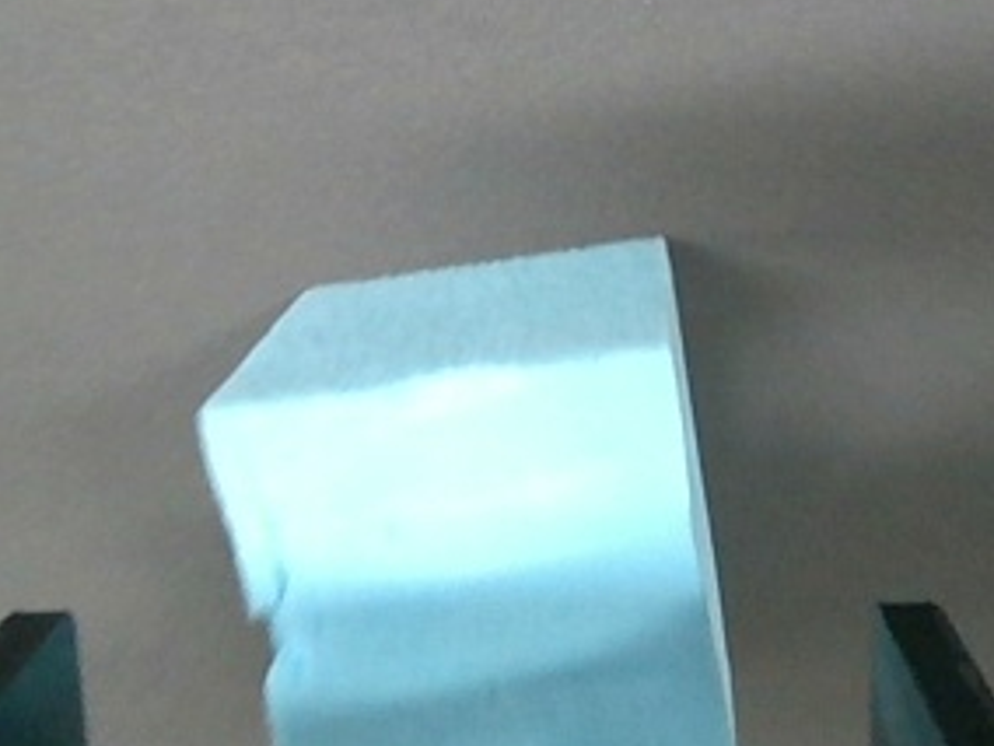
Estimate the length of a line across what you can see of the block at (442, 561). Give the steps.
True span ≈ 5.7 cm
Opposite edges: (243, 591), (704, 524)
Span in pixels = √((704 − 243)² + (591 − 524)²) = 466 px
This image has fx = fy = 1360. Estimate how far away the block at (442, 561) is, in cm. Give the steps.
Depth = focal length × true span / span in pixels = 1360 × 5.7 / 466 = 16.6 cm
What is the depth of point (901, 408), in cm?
21.5
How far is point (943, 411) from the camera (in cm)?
21.5
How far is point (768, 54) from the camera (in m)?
0.206
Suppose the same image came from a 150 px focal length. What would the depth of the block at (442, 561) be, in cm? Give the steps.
Depth = focal length × true span / span in pixels = 150 × 5.7 / 466 = 1.8 cm
